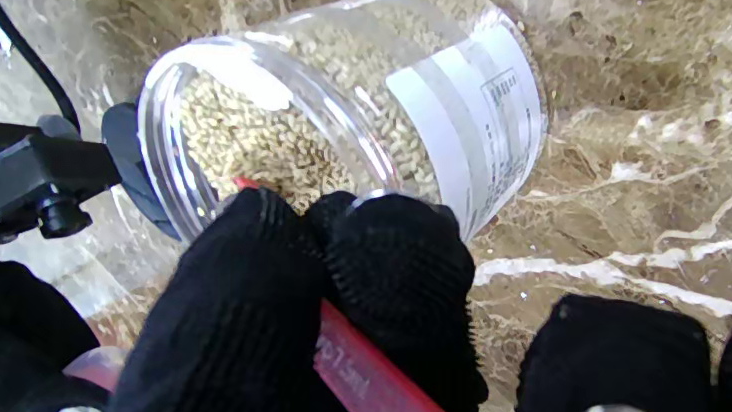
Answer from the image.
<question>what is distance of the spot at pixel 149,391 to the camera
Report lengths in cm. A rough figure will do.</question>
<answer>7</answer>
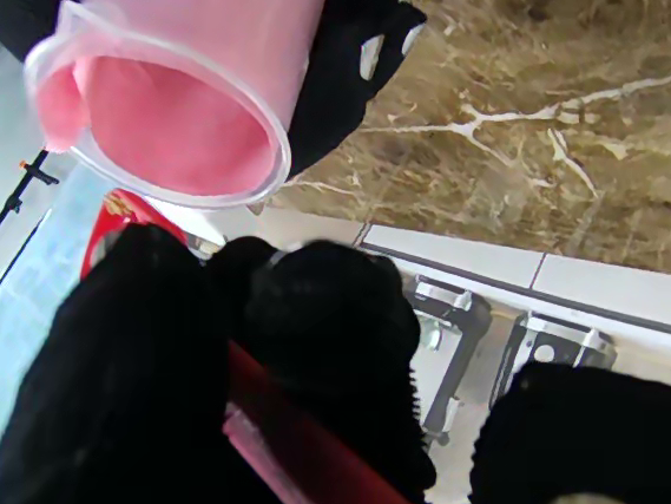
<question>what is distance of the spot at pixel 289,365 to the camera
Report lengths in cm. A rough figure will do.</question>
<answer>9</answer>
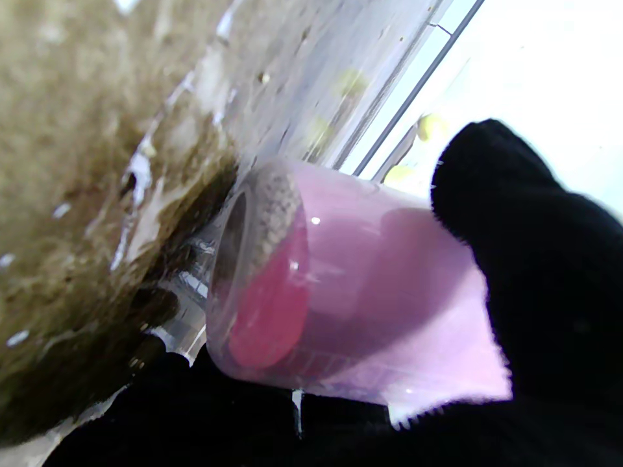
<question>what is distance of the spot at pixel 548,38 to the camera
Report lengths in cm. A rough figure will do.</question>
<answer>49</answer>
